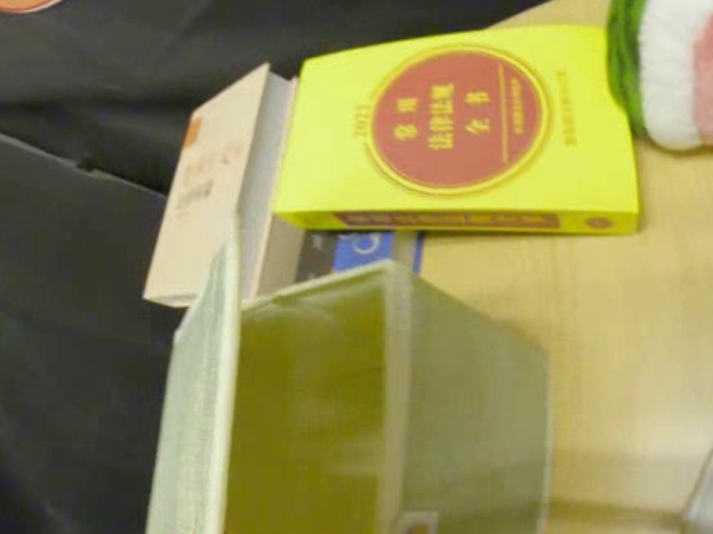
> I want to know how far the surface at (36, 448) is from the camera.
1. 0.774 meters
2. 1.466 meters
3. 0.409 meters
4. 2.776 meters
1
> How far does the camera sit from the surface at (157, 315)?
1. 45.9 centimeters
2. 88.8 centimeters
2
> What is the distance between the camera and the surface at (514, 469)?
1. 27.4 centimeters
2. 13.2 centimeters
1
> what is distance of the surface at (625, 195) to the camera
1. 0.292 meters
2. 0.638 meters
1
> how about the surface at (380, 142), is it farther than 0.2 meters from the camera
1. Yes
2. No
1
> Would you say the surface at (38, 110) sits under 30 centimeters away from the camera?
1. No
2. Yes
1
